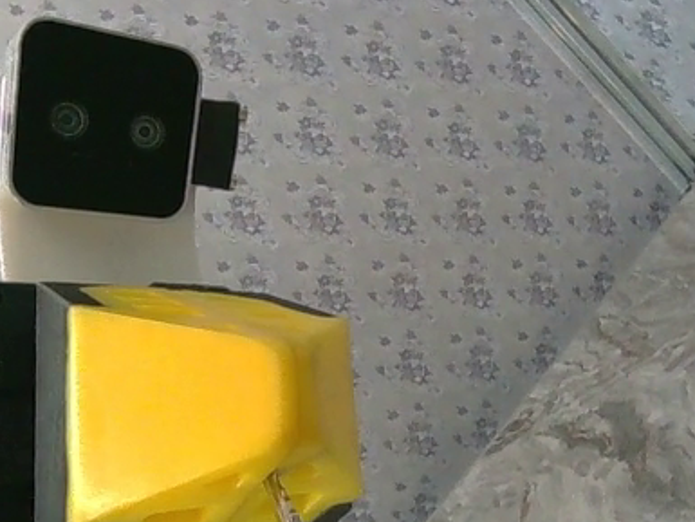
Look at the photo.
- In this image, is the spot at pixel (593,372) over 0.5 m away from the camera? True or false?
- True
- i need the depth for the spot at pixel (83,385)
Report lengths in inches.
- Its depth is about 4.0 in.
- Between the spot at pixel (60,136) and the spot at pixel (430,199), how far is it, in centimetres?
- approx 68.4 cm
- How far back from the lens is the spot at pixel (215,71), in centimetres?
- Close to 76.5 cm.
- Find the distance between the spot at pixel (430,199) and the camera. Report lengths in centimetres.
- Estimated at 82.7 cm.
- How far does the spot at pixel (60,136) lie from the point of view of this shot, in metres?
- 0.164 m.
